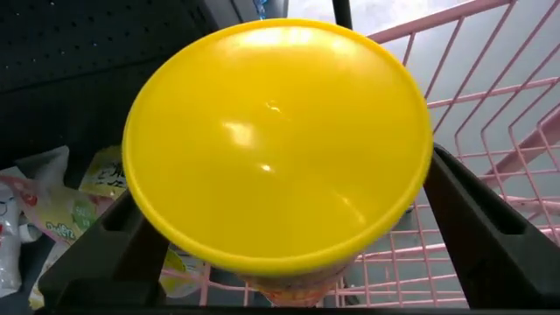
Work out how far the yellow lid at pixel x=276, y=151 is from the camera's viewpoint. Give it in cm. 6.9 cm
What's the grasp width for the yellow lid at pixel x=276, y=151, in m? 0.070 m
